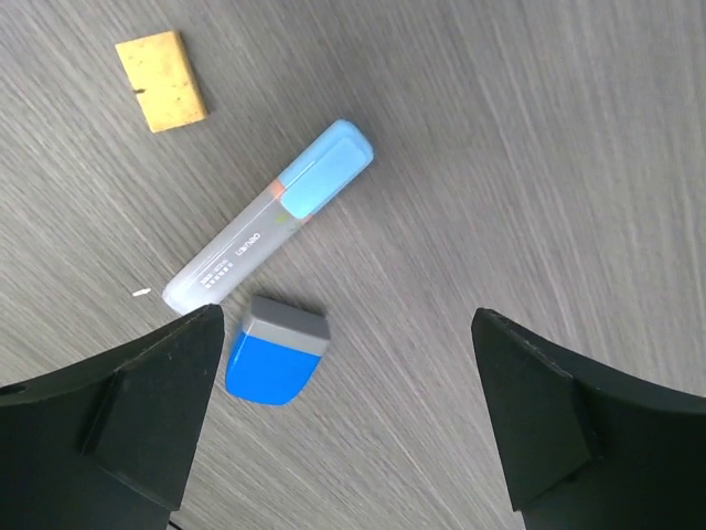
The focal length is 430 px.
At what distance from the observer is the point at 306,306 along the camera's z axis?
0.754 ft

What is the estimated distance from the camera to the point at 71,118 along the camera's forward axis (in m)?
0.171

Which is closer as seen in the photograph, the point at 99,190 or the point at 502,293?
the point at 99,190

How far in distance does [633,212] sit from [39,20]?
0.295 m

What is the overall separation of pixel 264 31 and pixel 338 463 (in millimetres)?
255

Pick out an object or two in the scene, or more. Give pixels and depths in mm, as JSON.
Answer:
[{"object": "wedge", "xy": [276, 362], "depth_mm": 215}, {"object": "stick", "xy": [270, 215], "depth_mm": 189}]

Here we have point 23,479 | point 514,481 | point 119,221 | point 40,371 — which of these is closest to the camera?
point 23,479

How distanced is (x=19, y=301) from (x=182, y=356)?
0.139 m

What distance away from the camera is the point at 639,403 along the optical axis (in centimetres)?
6.6

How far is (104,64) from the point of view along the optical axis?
165 mm

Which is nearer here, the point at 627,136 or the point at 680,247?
the point at 627,136

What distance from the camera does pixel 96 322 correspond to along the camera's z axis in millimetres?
211

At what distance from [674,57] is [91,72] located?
10.39 inches

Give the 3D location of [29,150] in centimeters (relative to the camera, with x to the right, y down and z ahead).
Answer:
(-13.2, -4.6, 17.3)

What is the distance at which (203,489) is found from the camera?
0.900 ft

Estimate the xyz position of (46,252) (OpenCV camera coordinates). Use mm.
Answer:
(-138, -5, 192)

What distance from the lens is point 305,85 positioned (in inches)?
7.20

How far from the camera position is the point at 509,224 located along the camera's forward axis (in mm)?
232
